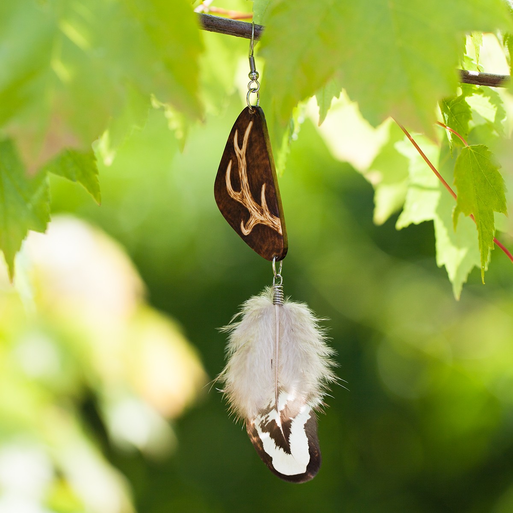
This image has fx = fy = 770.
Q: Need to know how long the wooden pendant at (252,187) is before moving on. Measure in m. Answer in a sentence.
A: A ruler laid along the wooden pendant at (252,187) would read about 0.041 m.
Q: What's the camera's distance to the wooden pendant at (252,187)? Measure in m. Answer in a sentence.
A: From where the picture was taken, the wooden pendant at (252,187) is about 0.213 m away.
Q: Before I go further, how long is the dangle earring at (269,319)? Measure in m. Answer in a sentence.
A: The longest side of the dangle earring at (269,319) is approximately 0.124 m.
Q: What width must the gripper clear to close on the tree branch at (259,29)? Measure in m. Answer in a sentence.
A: The tree branch at (259,29) is approximately 0.004 m in width.
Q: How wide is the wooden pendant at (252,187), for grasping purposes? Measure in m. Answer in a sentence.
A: In reality, the wooden pendant at (252,187) is 0.018 m wide.
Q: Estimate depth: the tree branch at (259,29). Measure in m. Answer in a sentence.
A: The scene depth at the tree branch at (259,29) is 0.203 m.
